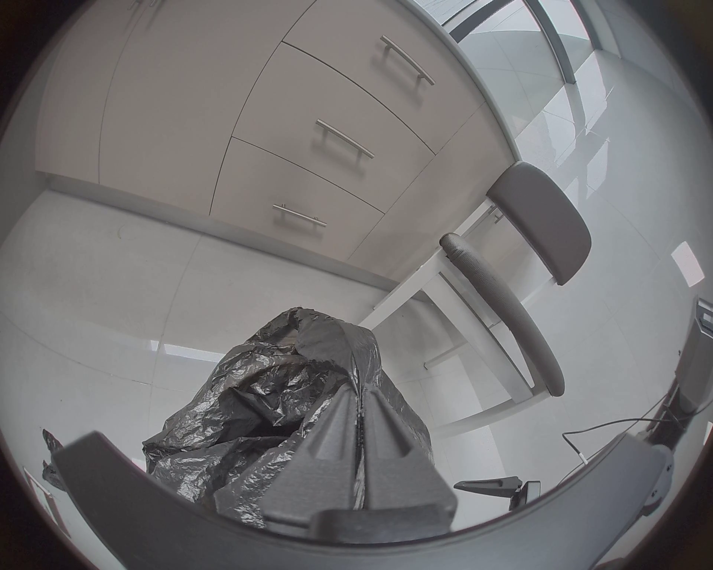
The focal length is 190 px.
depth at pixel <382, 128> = 14.4 inches
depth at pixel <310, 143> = 14.3 inches
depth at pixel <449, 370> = 33.5 inches
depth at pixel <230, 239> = 21.9 inches
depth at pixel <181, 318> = 13.3 inches
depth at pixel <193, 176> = 13.0 inches
